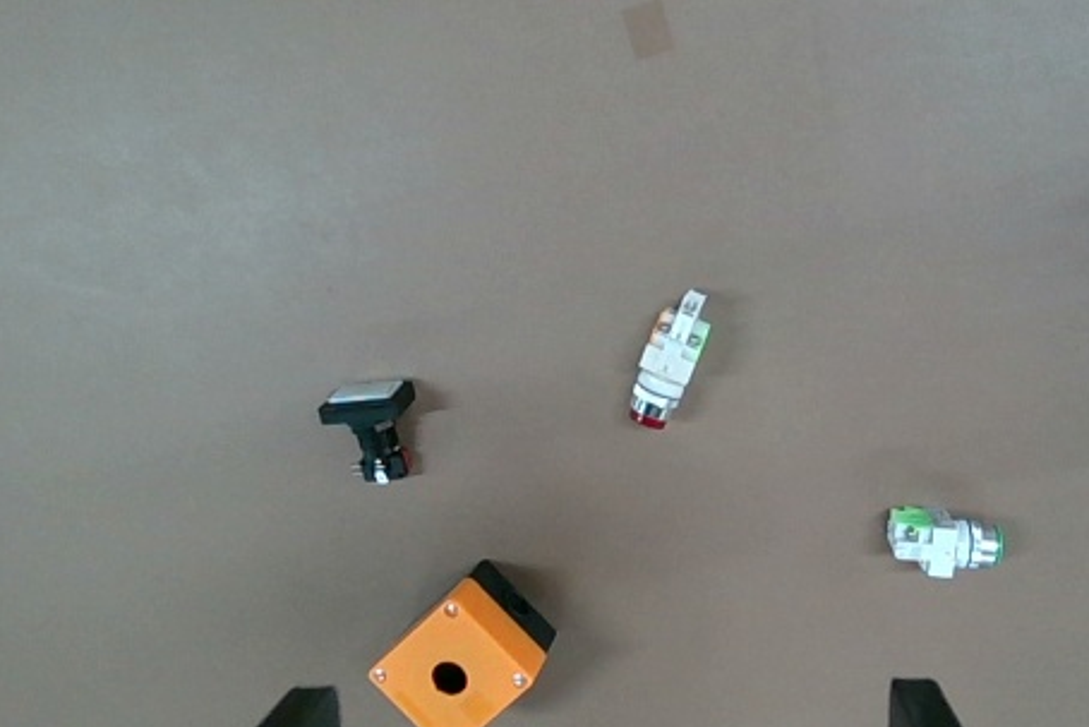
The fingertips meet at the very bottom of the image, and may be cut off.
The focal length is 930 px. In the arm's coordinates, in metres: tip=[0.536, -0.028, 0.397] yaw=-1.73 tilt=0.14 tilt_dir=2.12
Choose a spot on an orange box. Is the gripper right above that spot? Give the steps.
Orange box: at (471, 656)
Where the gripper would land: (735, 333)
Gap right in the image ≈ -0.155 m
Gap up in the image ≈ -0.184 m
Image right, in the arm's axes = (cos(yaw), sin(yaw)) = (cos(-1.73), sin(-1.73)) = (-0.159, -0.987)
Image up, in the arm's axes = (-sin(yaw), cos(yaw)) = (0.987, -0.159)
Move = gap right × image right + gap up × image up = -0.155 × (-0.159, -0.987) + (-0.184) × (0.987, -0.159) = (-0.157, 0.182) m
New position = tip + move = (0.536, -0.028) + (-0.157, 0.182) = (0.379, 0.154) m
Length of the move = √((-0.157)² + 0.182²) = 0.240 m
Lined up (within 0.02 m)? 0.240 ≥ 0.02, so no
